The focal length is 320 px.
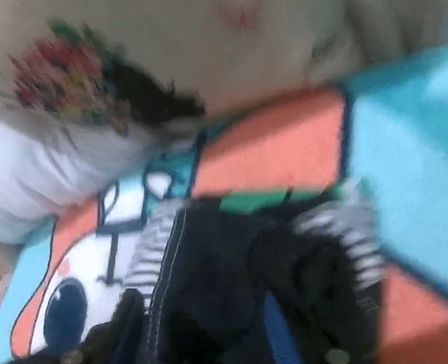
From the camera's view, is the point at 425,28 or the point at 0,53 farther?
the point at 425,28

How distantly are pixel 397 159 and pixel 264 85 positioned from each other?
10.5cm

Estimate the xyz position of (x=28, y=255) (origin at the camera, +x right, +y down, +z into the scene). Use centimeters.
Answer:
(-32.6, 11.7, 44.1)

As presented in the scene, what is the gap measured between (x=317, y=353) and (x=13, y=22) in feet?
0.733

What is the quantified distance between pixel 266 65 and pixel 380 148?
9.1cm

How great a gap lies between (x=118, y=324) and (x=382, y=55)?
0.255 metres

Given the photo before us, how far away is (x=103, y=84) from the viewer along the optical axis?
0.201 metres

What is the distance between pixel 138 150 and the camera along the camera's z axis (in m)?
0.308

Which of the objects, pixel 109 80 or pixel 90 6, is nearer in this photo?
pixel 90 6

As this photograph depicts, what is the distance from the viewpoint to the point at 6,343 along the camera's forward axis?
334mm

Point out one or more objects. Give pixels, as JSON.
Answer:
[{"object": "pants", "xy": [209, 279]}]

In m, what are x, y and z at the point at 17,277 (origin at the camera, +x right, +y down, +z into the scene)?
(-0.347, 0.154, 0.427)

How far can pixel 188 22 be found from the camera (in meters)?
0.161

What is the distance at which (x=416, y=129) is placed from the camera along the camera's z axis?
6.45 inches

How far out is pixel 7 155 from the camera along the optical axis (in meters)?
0.301

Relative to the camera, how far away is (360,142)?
0.184m

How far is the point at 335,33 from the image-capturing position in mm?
189

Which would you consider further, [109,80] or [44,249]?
[44,249]
